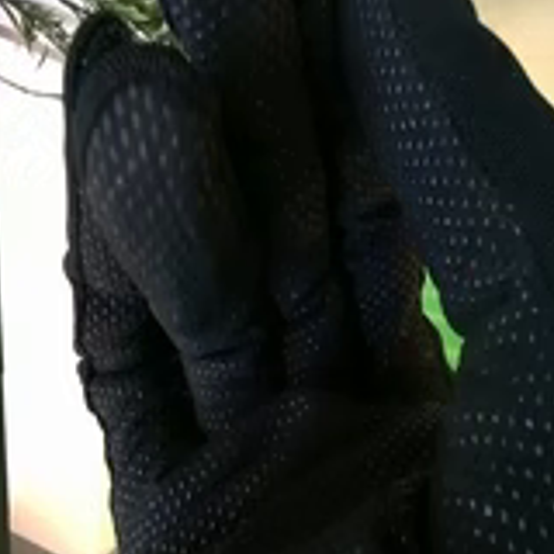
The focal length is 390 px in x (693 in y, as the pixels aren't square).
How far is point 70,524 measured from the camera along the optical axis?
108.46 inches

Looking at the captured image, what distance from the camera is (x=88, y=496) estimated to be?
106.92 inches

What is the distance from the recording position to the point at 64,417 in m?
2.74

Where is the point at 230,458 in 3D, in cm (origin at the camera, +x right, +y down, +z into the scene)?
(-0.9, 2.0, 8.1)

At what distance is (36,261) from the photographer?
2.75 m

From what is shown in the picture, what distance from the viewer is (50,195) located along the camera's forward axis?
271.4 cm

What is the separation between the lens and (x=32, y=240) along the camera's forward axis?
2755 mm

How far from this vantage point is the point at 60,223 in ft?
8.85

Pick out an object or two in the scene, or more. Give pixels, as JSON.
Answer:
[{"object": "leafy sprig", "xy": [50, 25]}]

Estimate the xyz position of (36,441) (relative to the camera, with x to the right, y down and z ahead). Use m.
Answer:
(-1.600, 0.614, 2.795)

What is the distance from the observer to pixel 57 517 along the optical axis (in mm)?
2779
